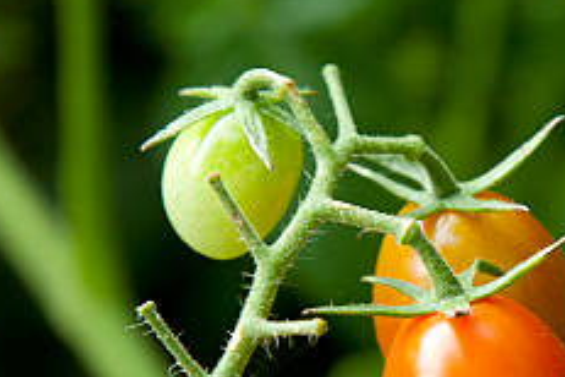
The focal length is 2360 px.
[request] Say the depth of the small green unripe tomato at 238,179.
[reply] About 266 mm
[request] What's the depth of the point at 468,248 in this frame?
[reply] About 273 mm
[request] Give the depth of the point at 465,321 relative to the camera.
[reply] About 263 mm
